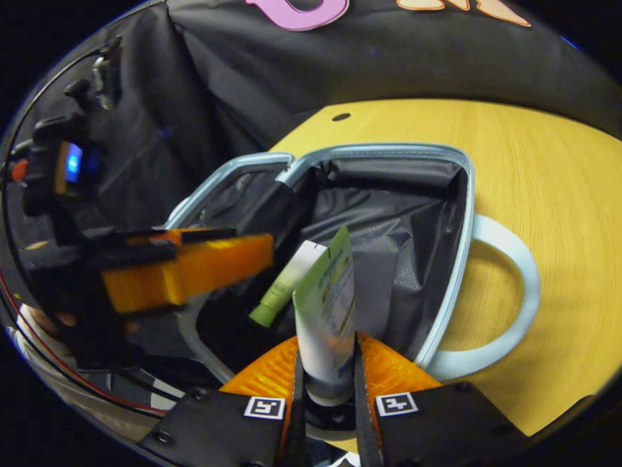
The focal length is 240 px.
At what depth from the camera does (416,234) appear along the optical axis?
0.784ft

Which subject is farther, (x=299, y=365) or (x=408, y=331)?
(x=408, y=331)

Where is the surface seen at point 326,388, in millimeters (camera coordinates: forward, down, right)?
(92, 90, 6)

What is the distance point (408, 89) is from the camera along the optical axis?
463 mm

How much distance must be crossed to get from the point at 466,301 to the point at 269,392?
0.670ft

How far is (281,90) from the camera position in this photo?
637 mm

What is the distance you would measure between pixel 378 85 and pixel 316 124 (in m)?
0.227

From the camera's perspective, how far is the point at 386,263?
9.37 inches

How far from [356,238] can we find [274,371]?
0.695 ft

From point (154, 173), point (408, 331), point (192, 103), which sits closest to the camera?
point (408, 331)

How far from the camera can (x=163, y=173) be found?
75.1 cm

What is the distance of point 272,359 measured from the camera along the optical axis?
0.104m

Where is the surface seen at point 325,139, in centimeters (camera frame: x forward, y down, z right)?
(51.5, -26.0, 3.3)

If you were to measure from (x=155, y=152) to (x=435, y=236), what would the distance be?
90.6 centimetres

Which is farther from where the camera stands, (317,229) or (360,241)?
(317,229)

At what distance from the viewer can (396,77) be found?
0.441 m

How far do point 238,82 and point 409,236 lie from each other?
81.9 cm

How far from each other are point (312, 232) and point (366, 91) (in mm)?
538

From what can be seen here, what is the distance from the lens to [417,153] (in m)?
0.227

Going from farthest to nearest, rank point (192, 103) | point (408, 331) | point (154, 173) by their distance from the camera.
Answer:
point (154, 173)
point (192, 103)
point (408, 331)

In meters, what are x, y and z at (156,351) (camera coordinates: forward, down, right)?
(0.234, 0.191, -0.230)

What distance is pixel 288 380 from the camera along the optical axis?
85 millimetres
